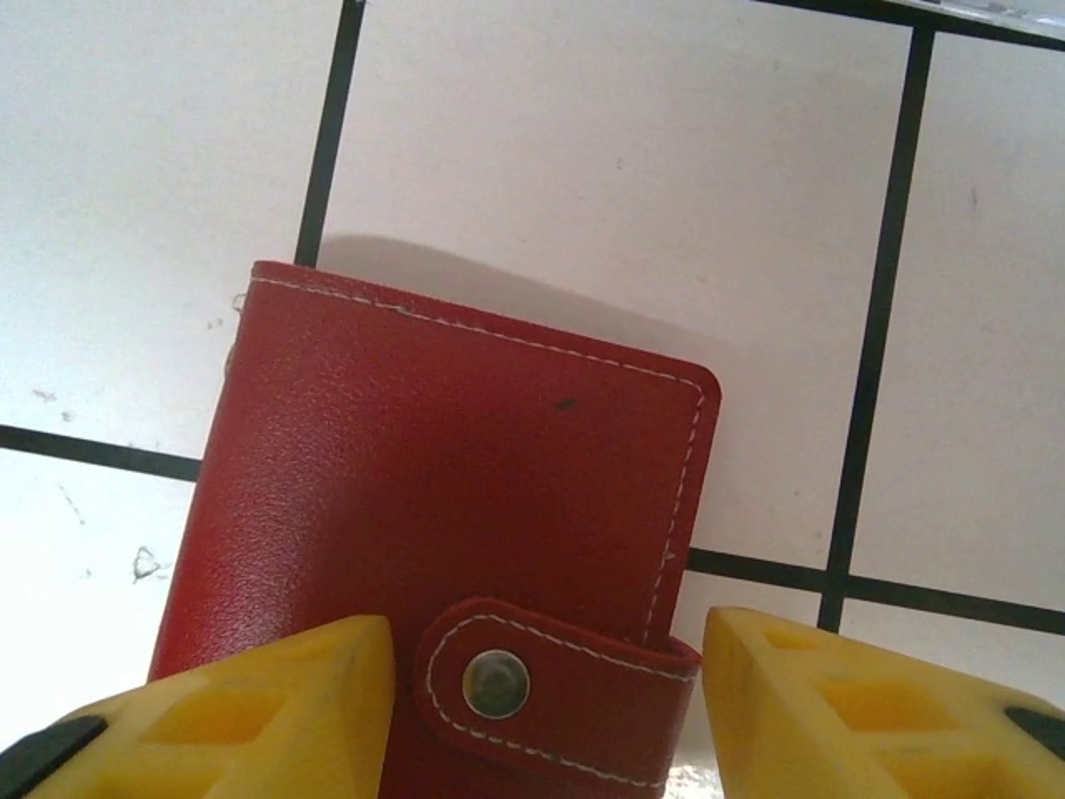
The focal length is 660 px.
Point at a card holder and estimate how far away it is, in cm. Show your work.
Position in the image: (466, 483)
Edges: (194, 495), (672, 614)
Span in the image = sqrt((672 - 194)**2 + (614 - 495)**2) = 493 px
Real span ~ 7.1 cm
Depth = focal length * real span / span in the image = 660 * 7.1 / 493 = 9.5 cm
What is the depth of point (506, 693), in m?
0.09
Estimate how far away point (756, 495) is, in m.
0.11
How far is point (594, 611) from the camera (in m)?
0.09
